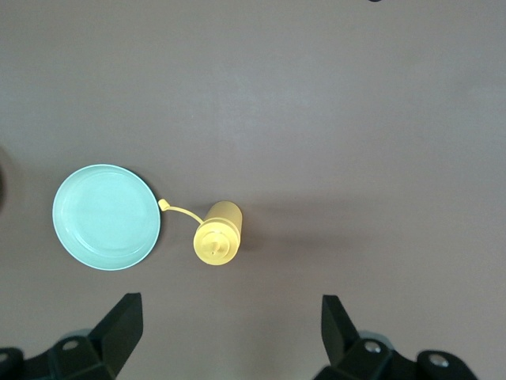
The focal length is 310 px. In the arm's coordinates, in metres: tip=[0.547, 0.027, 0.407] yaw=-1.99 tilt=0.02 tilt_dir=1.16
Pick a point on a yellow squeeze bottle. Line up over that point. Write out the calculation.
Yellow squeeze bottle: pixel (217, 236)
Where the gripper would land: (251, 198)
Offset right in the image ≈ -0.041 m
Offset up in the image ≈ -0.026 m
Image right, in the arm's axes = (cos(yaw), sin(yaw)) = (cos(-1.99), sin(-1.99)) = (-0.407, -0.913)
Image up, in the arm's axes = (-sin(yaw), cos(yaw)) = (0.913, -0.407)
Move = offset right · image right + offset up · image up = -0.041 · (-0.407, -0.913) + (-0.026) · (0.913, -0.407) = (-0.007, 0.048) m
Goal = tip + move = (0.547, 0.027) + (-0.007, 0.048) = (0.540, 0.075) m
Distance to move = √((-0.007)² + 0.048²) = 0.049 m
Lined up before the move (within 0.02 m)? 0.049 ≥ 0.02, so no
